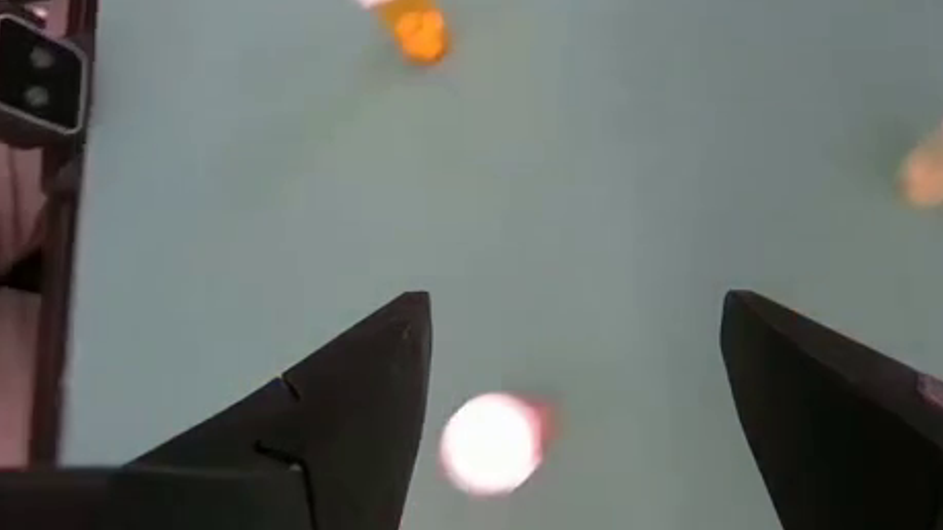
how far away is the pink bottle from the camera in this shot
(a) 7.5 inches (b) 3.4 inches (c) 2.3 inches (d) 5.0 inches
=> a
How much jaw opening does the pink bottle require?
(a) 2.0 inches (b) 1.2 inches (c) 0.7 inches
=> b
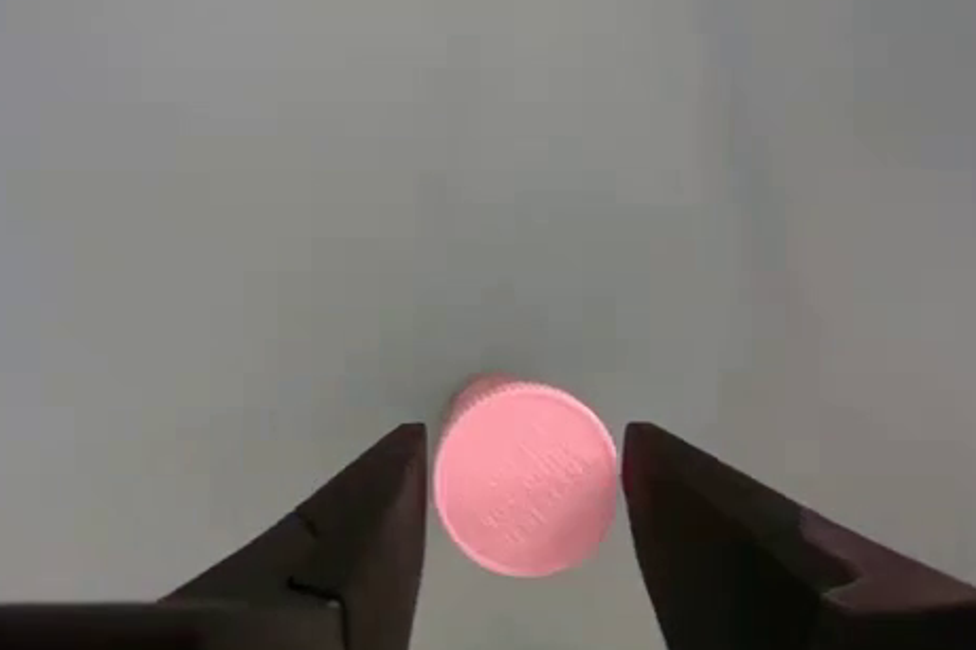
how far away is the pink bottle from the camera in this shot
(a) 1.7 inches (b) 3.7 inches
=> b
